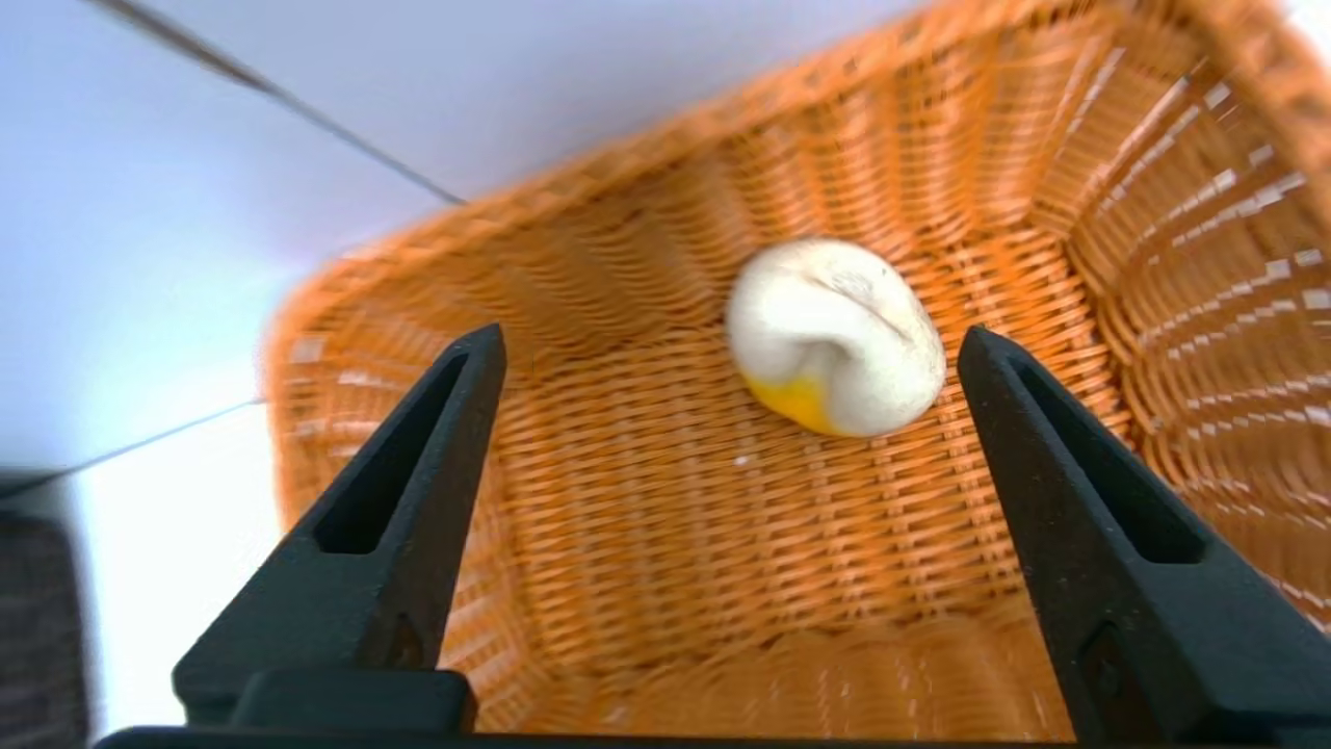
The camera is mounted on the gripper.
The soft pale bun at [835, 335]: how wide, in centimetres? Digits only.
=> 5.7
